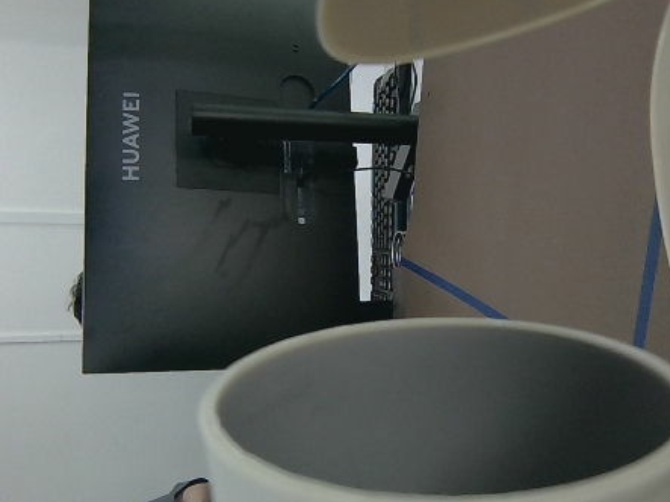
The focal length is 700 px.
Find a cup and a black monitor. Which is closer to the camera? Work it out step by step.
Cup: at (436, 480), depth: about 15.9 cm
Black monitor: at (221, 233), depth: about 82.0 cm
Compare the depths: 15.9 < 82.0
Closer to the camera: cup
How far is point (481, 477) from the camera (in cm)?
15.8
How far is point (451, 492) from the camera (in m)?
0.160
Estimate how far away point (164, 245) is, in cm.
79.7
